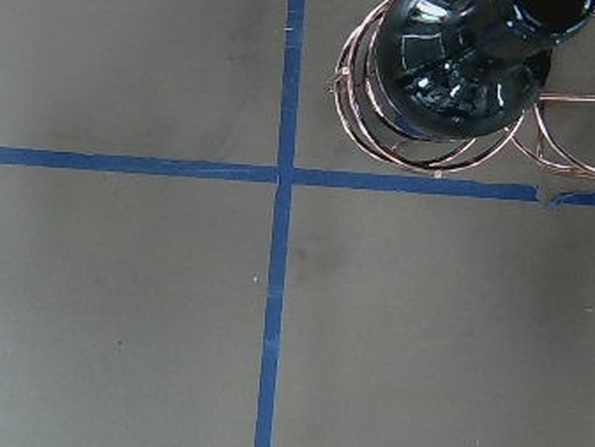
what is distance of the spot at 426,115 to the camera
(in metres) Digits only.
0.33
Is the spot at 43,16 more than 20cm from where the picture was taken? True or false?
true
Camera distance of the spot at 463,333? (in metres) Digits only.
0.51
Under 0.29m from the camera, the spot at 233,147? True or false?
false
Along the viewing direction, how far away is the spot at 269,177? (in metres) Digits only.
0.49
